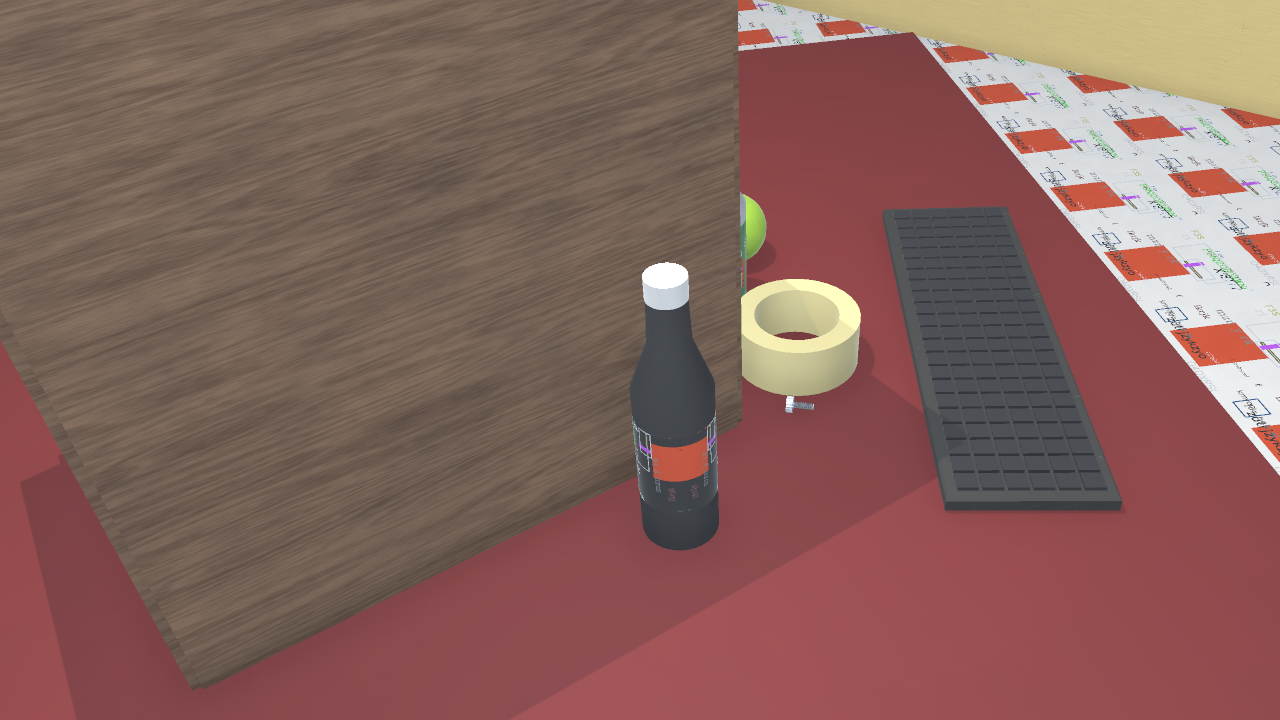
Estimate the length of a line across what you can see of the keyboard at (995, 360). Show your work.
Actual span ≈ 13.4 cm
Edge pixels: (916, 377), (1061, 346)
Span in the image = sqrt((1061 - 916)^2 + (377 - 346)^2) = 148 px
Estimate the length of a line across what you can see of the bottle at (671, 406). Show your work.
Actual span ≈ 5.7 cm
Edge pixels: (631, 408), (714, 404)
Span in the image = sqrt((714 - 631)^2 + (408 - 404)^2) = 83 px
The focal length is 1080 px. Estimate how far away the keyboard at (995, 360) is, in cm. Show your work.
Depth = focal length * actual span / span in the image = 1080 * 13.4 / 148 = 97.8 cm
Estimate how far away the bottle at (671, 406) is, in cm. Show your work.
Depth = focal length * actual span / span in the image = 1080 * 5.7 / 83 = 74.2 cm
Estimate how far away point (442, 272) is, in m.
0.680
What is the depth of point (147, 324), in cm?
59.3
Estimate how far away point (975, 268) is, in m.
1.055
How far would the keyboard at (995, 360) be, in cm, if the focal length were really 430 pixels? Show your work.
Depth = focal length * actual span / span in the image = 430 * 13.4 / 148 = 38.9 cm
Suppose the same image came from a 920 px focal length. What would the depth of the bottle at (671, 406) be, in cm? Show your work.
Depth = focal length * actual span / span in the image = 920 * 5.7 / 83 = 63.2 cm
